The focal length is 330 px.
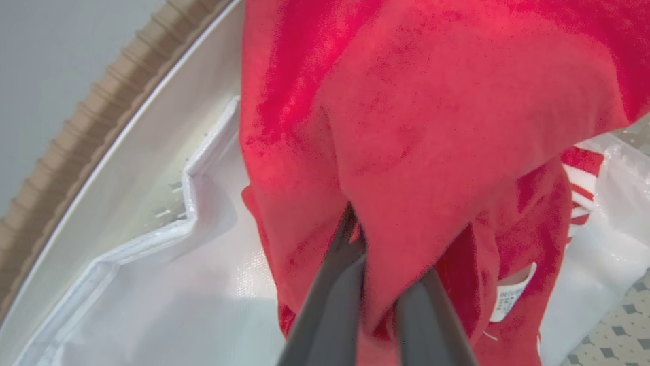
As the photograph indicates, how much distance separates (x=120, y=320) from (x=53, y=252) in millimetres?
44

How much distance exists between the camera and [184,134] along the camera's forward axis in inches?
5.25

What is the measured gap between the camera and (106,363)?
14.0 centimetres

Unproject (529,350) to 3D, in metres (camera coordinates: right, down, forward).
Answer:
(0.099, 0.082, 0.147)

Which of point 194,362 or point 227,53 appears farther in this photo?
point 194,362

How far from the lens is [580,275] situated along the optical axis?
16.3 centimetres

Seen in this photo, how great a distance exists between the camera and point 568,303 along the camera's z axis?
0.546 ft

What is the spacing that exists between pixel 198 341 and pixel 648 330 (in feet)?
0.730

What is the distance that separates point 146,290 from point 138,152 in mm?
66

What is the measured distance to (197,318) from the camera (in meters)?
0.177

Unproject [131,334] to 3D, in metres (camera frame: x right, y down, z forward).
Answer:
(-0.082, 0.065, 0.149)

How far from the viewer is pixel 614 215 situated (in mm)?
154

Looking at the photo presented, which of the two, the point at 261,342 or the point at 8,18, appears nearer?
the point at 261,342

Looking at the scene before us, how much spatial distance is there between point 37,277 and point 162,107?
6.9 centimetres

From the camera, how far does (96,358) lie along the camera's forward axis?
5.38 inches

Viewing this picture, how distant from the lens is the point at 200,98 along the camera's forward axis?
12.8cm

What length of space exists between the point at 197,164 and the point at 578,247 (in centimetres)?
19.4

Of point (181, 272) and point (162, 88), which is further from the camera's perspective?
point (181, 272)

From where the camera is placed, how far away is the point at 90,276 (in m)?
0.131

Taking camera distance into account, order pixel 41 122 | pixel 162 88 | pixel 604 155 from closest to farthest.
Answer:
pixel 162 88 → pixel 604 155 → pixel 41 122

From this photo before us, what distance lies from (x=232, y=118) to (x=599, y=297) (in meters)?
0.210

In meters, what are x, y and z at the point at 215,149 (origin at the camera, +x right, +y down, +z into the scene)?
(-0.045, -0.014, 0.145)

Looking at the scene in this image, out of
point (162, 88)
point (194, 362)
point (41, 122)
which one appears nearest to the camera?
point (162, 88)
